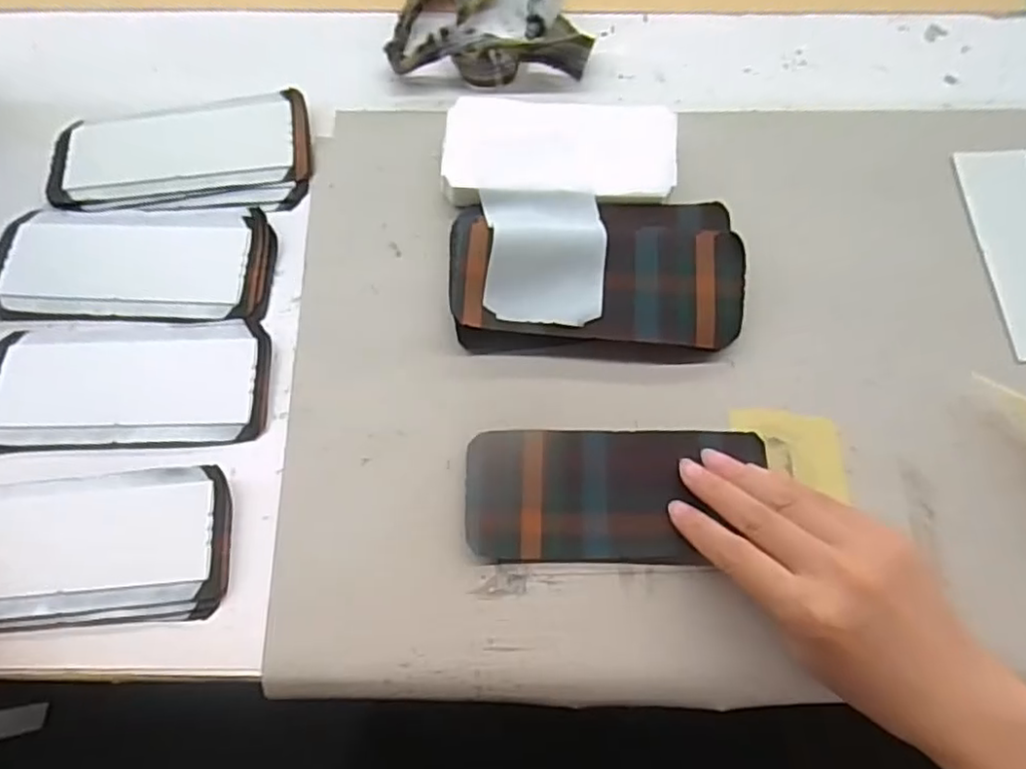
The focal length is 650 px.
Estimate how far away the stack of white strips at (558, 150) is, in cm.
42.4
